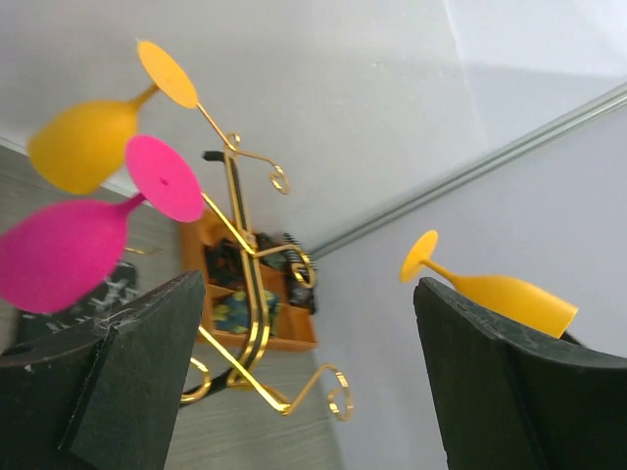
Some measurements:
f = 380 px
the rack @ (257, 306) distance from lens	33.6 centimetres
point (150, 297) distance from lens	11.2 centimetres
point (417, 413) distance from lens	84.3 centimetres
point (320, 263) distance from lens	108.9 centimetres
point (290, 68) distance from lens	56.2 centimetres
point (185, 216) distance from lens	29.2 centimetres
